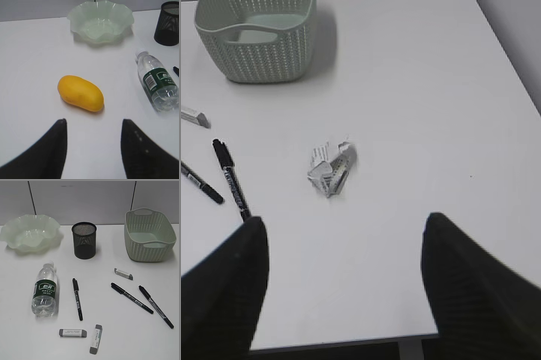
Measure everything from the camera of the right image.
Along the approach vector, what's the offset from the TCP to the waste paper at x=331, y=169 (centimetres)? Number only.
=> 26.1
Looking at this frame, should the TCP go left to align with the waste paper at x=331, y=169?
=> Yes
